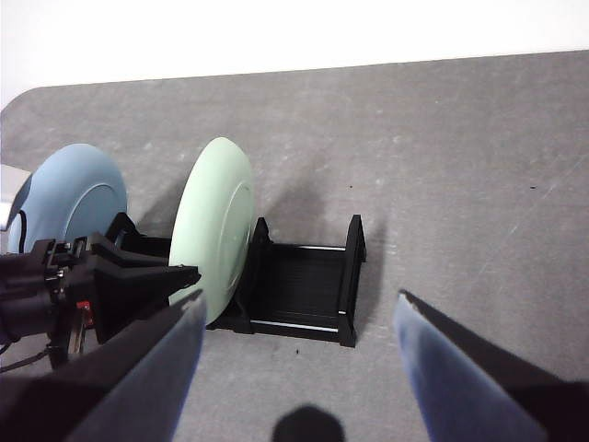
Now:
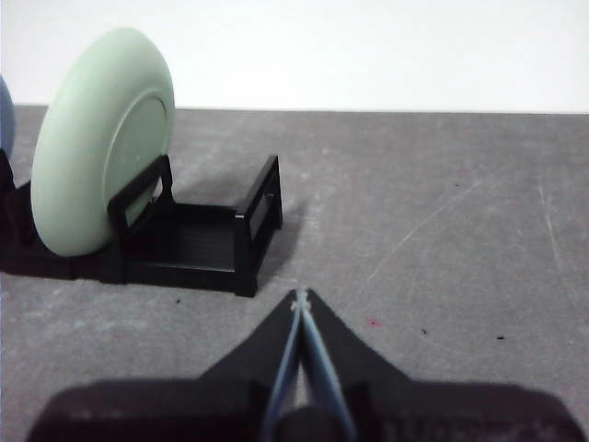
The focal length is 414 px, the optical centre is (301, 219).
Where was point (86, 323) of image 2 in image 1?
[236, 375]
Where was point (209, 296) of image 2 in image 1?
[320, 345]
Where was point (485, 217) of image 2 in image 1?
[559, 239]
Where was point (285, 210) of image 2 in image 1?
[367, 237]
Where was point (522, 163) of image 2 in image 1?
out of view
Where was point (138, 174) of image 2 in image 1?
[246, 250]
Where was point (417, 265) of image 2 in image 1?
[492, 307]
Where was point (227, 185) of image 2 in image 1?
[309, 201]
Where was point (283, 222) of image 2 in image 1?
[367, 253]
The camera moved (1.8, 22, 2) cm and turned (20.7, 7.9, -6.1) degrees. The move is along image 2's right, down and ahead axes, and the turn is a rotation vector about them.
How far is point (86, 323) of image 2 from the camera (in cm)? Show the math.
Match in image 1: (236, 375)
Lens distortion: small
Corrected for the turn = (236, 375) rotated by (-20.7, -7.9, 6.1) degrees = (120, 580)
Disparity in y = 580 - 323 = 257 px
Pixels from centre = 580 - 219 = 361 px
Depth = (focal length · move down - pixels from centre · move ahead) / disparity = (414 · 22 - 361 · 2) / 257 = (9108 - 722) / 257 = 8386 / 257 = 32.6 cm
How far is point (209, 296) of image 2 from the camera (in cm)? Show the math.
Match in image 1: (320, 345)
Lens distortion: small
Corrected for the turn = (320, 345) rotated by (-20.7, -7.9, 6.1) degrees = (235, 538)
Disparity in y = 538 - 296 = 242 px
Pixels from centre = 538 - 219 = 319 px
Depth = (focal length · move down - pixels from centre · move ahead) / disparity = (414 · 22 - 319 · 2) / 242 = (9108 - 638) / 242 = 8470 / 242 = 35.0 cm
